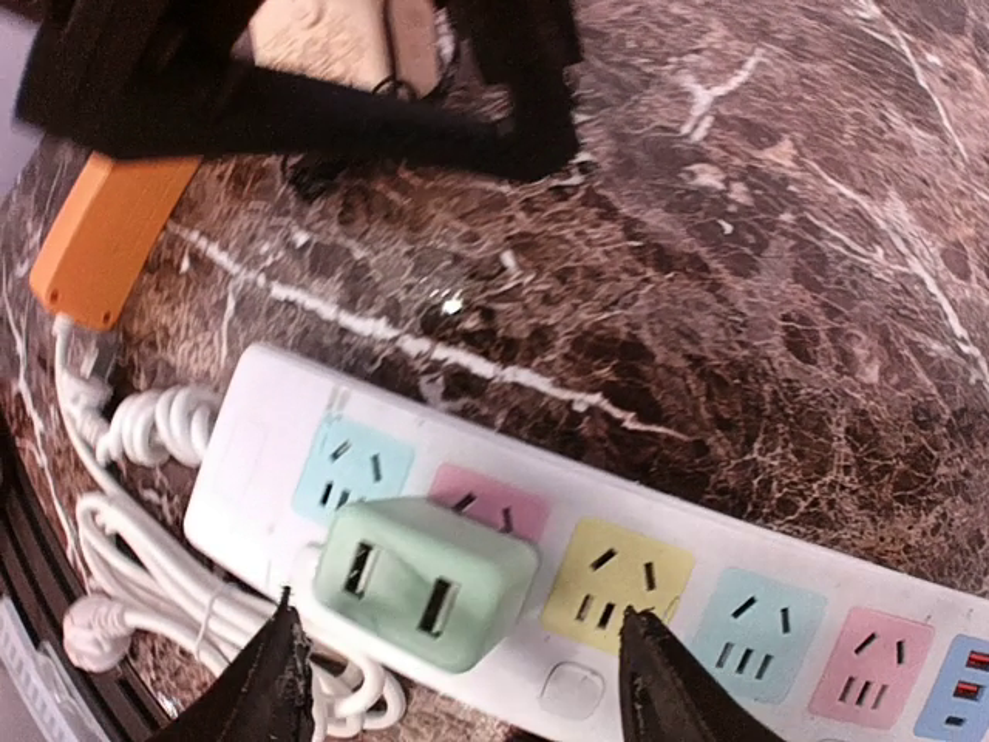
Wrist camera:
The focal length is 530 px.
Question: Seen from the wrist camera, if the arm fetches the power strip near (839, 648) and brings it back to the gripper's starting point, is the trip out a move to the left?
Answer: No

Question: If I'm looking into the lens and want the mint-green block plug near (438, 583) moved next to the power strip near (839, 648), do I move it to my right or left?
Answer: Left

